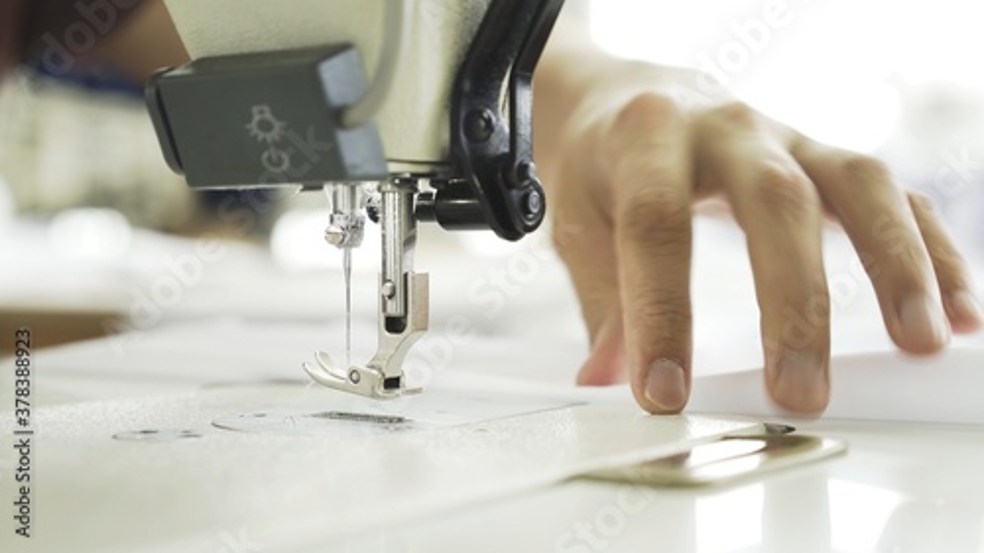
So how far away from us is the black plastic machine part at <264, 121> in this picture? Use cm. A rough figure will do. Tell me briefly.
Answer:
I'd estimate 46 centimetres.
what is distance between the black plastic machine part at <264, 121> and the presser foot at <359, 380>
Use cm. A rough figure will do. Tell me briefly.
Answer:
Just about 7 centimetres.
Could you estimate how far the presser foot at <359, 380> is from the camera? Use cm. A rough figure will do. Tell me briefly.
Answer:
I'd say 49 centimetres.
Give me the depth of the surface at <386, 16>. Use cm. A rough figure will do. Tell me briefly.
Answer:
Estimated at 46 centimetres.
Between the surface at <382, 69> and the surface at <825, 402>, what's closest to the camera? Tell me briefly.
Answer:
That's the surface at <382, 69>.
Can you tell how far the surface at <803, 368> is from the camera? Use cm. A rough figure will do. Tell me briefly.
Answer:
The depth is 54 centimetres.
